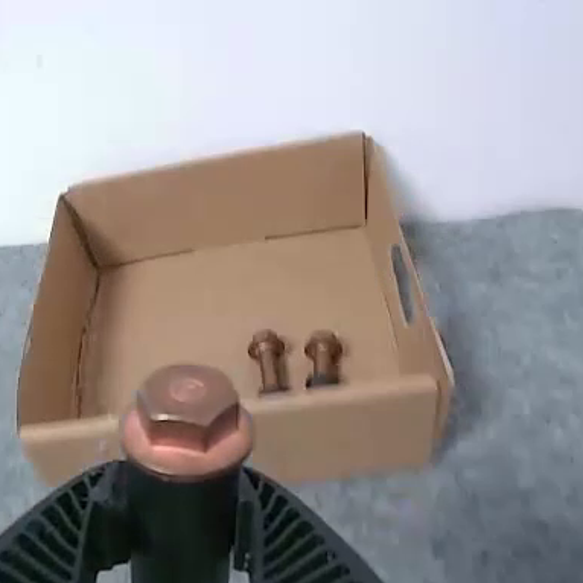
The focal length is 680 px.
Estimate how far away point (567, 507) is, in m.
0.31
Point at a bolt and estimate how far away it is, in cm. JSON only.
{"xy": [267, 349], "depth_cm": 37.9}
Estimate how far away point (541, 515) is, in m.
0.31
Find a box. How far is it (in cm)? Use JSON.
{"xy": [175, 259], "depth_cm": 46.0}
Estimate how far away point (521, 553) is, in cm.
30.1
